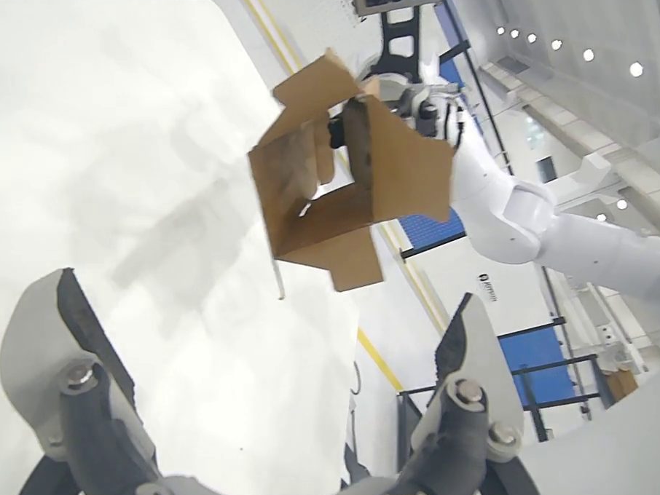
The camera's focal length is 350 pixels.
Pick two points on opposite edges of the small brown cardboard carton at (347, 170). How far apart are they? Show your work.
True size: about 11.7 cm
Edges: (277, 259), (393, 113)
Size in the image = sqrt((393 - 277)^2 + (259 - 113)^2) = 186 px
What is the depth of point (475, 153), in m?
0.408
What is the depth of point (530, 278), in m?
3.236
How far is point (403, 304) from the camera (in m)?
3.050
